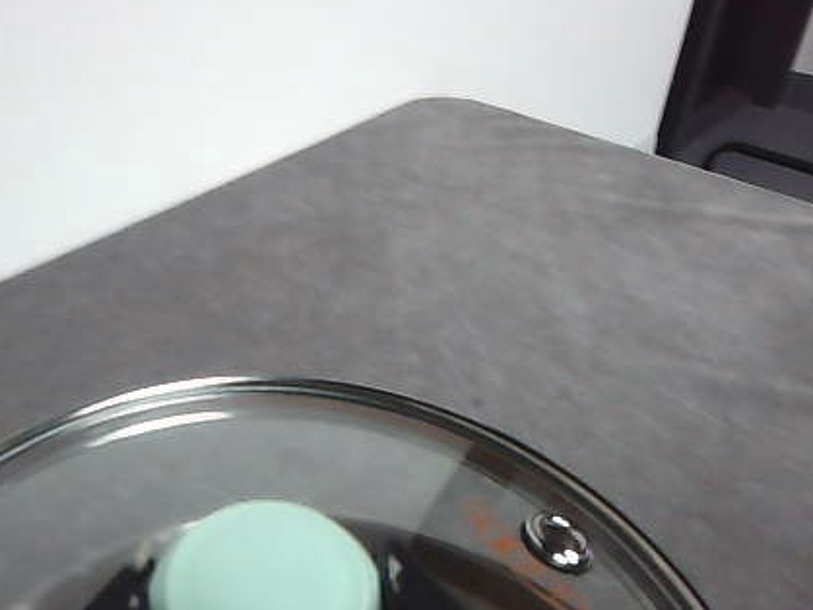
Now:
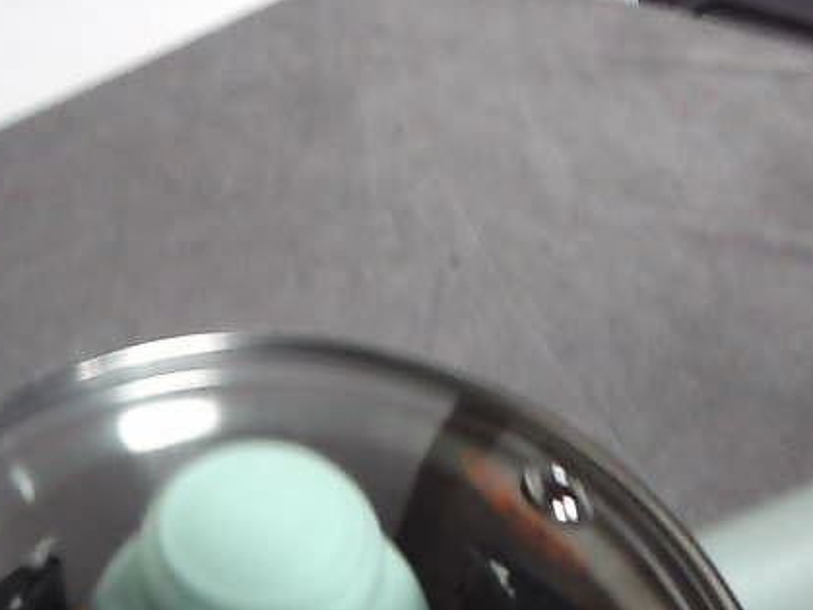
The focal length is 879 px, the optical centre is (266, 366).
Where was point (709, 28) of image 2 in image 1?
[724, 180]
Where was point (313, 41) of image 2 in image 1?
[347, 184]
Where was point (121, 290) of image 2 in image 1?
hidden
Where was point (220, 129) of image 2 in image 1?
[258, 266]
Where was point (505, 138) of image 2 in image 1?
[527, 284]
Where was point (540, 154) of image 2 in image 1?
[560, 301]
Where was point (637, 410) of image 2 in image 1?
hidden
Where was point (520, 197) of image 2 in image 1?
[542, 342]
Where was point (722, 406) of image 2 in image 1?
[738, 560]
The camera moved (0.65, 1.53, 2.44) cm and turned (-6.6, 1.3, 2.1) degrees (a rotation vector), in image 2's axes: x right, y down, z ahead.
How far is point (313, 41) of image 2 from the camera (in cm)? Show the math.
In image 1: (347, 184)
Lens distortion: small
Corrected for the turn = (347, 184) rotated by (6.6, -1.3, -2.1) degrees = (320, 73)
Shift in y = 73 - 41 = 32 px
Pixels from centre = 73 - 366 = -293 px
Depth = (focal length * move down - pixels from centre * move ahead) / shift = (879 * 1.53 - (-293) * 2.44) / 32 = (1344.87 - (-714.92)) / 32 = 2059.79 / 32 = 64.4 cm
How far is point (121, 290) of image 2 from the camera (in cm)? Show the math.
In image 1: hidden, so can't triangulate
Depth by eye: about 43.6 cm
